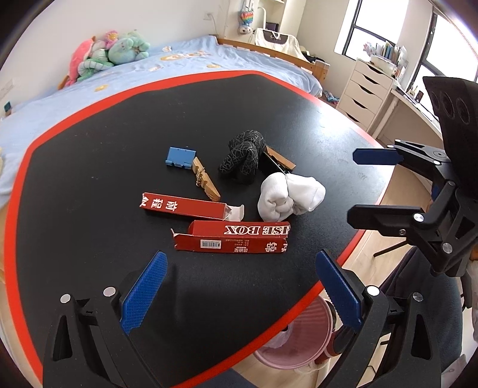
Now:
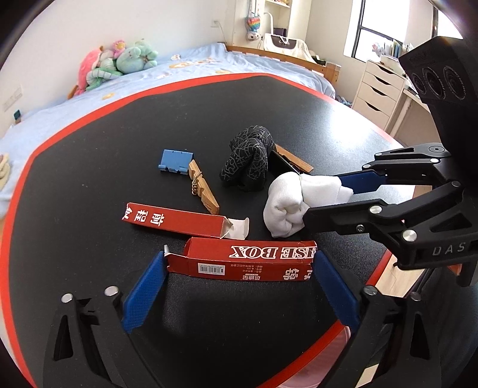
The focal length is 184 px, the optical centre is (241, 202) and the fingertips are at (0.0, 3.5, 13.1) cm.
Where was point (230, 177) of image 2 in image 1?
[226, 171]
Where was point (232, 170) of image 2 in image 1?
[229, 166]
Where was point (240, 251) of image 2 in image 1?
[232, 229]
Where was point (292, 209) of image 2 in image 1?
[280, 202]
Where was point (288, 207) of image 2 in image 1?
[277, 200]
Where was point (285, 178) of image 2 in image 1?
[274, 177]
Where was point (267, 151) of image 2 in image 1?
[258, 153]
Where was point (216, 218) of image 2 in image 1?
[218, 205]
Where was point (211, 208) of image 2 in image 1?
[213, 197]
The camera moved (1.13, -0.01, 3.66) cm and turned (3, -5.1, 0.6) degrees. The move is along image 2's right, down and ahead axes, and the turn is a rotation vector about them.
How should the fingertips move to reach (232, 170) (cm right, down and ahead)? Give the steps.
In image 1: (229, 166)
Lens distortion: small
Corrected for the turn = (229, 166) rotated by (-3, 5.1, -0.6) degrees = (245, 176)
Parallax in x = 245 - 232 = 13 px
Pixels from centre = 245 - 241 = 4 px
Depth = (focal length * move right - pixels from centre * move ahead) / parallax = (184 * 1.13 - 4 * 3.66) / 13 = (207.92 - 14.64) / 13 = 193.28 / 13 = 14.9 cm
Right of the camera = (x - centre x) * depth / focal length = (232 - 241) * 14.9 / 184 = -0.7 cm
Down from the camera = (y - centre y) * depth / focal length = (170 - 202) * 14.9 / 184 = -2.6 cm
From the fingertips = (right, down, depth) - fingertips = (-0.7, -2.6, 14.9) - (0.0, 3.5, 13.1) = (-0.7, -6.1, 1.8) cm
Between the fingers? no
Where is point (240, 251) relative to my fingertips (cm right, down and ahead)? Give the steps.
In image 1: (232, 229)
Lens distortion: small
Corrected for the turn = (232, 229) rotated by (-3, 5.1, -0.6) degrees = (249, 239)
Parallax in y = 239 - 251 = -12 px
Pixels from centre = 239 - 202 = 37 px
Depth = (focal length * move down - pixels from centre * move ahead) / parallax = (184 * (-0.01) - 37 * 3.66) / (-12) = (-1.84 - 135.42) / (-12) = -137.26 / (-12) = 11.4 cm
Right of the camera = (x - centre x) * depth / focal length = (240 - 241) * 11.4 / 184 = -0.1 cm
Down from the camera = (y - centre y) * depth / focal length = (251 - 202) * 11.4 / 184 = 3.0 cm
From the fingertips = (right, down, depth) - fingertips = (-0.1, 3.0, 11.4) - (0.0, 3.5, 13.1) = (-0.1, -0.5, -1.7) cm
Between the fingers? yes
